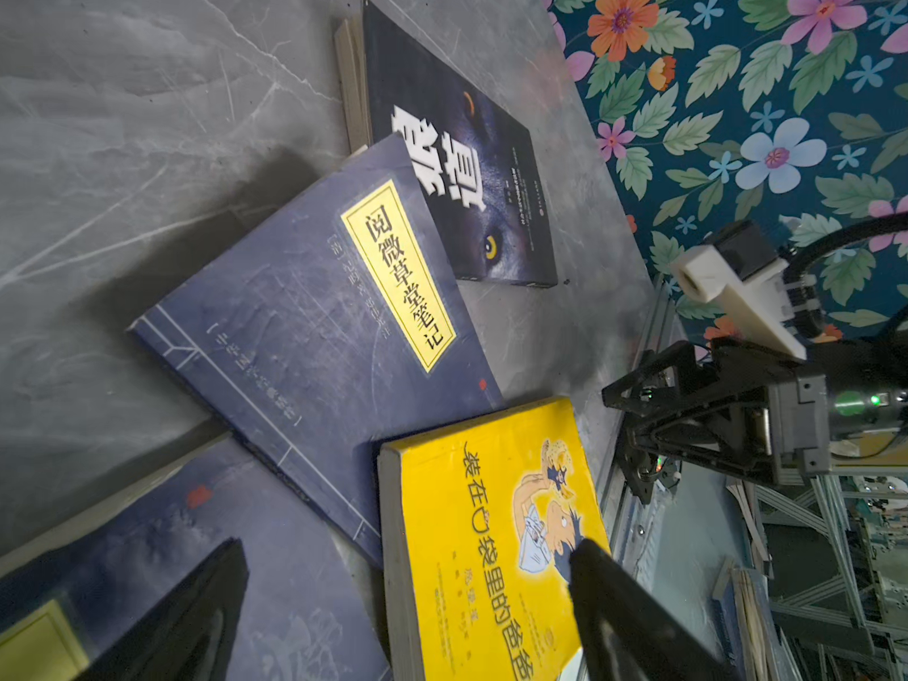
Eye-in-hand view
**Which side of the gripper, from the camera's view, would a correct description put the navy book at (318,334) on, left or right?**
left

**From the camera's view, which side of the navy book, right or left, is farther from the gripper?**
left

